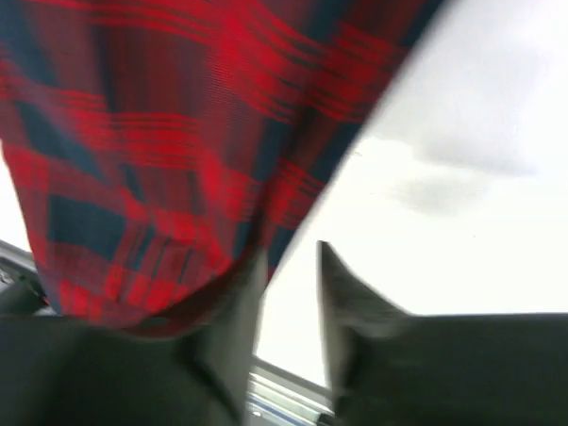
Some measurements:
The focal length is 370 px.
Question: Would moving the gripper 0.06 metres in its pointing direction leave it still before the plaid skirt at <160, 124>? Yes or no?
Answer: Yes.

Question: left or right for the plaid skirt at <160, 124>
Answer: left

